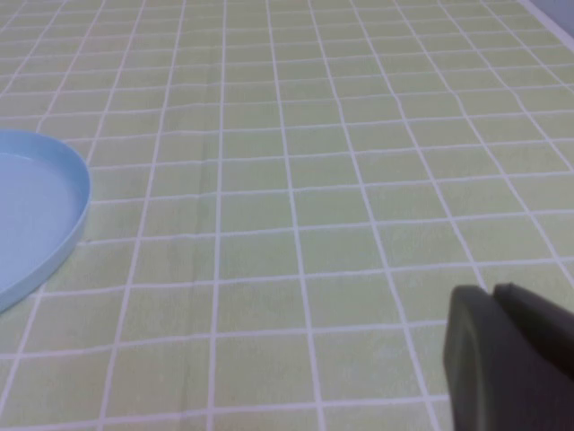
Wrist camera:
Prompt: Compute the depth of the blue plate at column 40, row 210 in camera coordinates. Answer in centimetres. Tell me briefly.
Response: The camera is 37.3cm from the blue plate at column 40, row 210.

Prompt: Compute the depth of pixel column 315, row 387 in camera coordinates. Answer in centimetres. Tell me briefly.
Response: The camera is 26.7cm from pixel column 315, row 387.

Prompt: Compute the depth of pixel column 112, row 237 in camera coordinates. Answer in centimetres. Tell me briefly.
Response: The camera is 35.4cm from pixel column 112, row 237.

